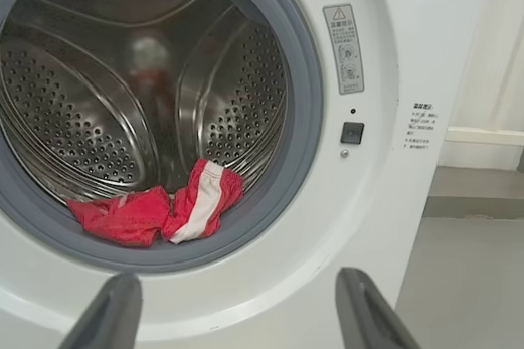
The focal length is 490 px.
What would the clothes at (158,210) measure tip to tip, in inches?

4 in

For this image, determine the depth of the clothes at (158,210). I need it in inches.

21 in

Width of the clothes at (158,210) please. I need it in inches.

2 in

